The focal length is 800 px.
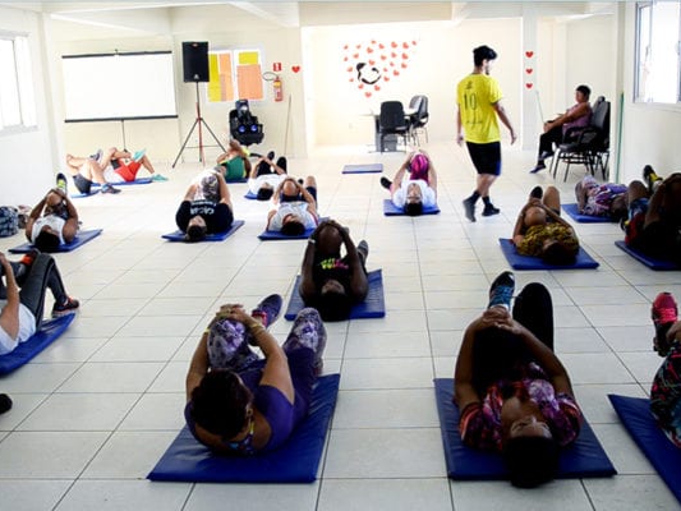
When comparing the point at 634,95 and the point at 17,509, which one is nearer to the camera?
the point at 17,509

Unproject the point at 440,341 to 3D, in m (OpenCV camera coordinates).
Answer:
(0.53, 0.46, 4.28)

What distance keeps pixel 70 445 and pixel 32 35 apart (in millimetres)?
7114

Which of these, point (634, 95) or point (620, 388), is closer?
point (620, 388)

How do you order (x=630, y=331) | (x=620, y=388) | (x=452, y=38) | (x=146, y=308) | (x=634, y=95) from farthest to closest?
(x=452, y=38) > (x=634, y=95) > (x=146, y=308) > (x=630, y=331) > (x=620, y=388)

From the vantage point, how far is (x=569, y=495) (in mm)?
2687

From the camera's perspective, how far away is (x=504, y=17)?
13.4 meters

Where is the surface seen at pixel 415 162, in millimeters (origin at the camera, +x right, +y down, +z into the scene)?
(782, -963, 8330)

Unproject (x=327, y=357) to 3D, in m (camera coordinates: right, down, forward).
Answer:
(-0.07, 0.52, 4.12)

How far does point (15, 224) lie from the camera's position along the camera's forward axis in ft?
26.6

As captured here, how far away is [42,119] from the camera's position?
30.5 ft

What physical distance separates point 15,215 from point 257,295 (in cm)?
393

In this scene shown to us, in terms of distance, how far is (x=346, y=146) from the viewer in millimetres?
16198

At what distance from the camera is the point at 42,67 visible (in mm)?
9288

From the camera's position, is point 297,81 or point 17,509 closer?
point 17,509

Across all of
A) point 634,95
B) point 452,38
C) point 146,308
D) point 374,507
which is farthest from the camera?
point 452,38

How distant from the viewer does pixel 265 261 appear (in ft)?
20.9

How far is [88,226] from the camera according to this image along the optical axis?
8.30 metres

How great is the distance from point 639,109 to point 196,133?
8257mm

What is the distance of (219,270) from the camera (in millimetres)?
6171

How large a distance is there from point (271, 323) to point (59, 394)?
1.12 metres

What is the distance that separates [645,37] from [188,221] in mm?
4896

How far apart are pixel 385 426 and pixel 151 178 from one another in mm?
9186
